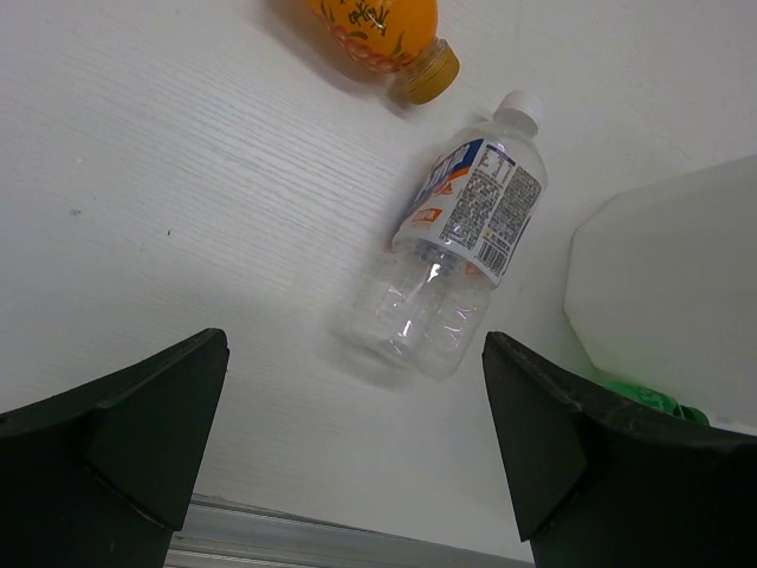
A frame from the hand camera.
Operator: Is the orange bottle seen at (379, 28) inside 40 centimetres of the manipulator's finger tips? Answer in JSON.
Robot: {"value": true}
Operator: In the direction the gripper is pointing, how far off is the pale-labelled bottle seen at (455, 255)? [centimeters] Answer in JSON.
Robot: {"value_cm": 10.2}
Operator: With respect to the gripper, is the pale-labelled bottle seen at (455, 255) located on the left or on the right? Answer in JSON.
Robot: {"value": "right"}
